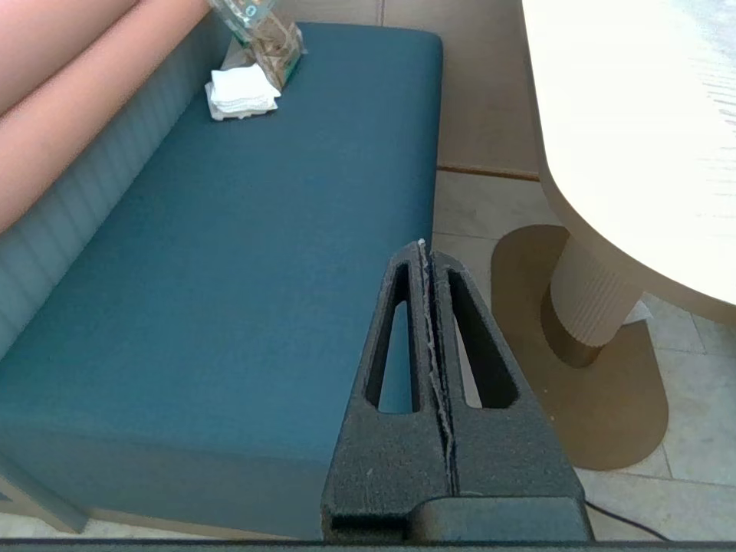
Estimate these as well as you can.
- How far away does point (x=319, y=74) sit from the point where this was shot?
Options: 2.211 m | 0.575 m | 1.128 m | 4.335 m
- 1.128 m
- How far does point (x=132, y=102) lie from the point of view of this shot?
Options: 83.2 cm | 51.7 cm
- 83.2 cm
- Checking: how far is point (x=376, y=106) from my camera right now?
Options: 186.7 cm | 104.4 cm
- 104.4 cm
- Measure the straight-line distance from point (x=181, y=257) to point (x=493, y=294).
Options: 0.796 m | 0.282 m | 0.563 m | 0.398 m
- 0.796 m
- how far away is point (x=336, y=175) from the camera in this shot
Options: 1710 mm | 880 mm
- 880 mm
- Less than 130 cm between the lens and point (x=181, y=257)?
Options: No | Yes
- Yes
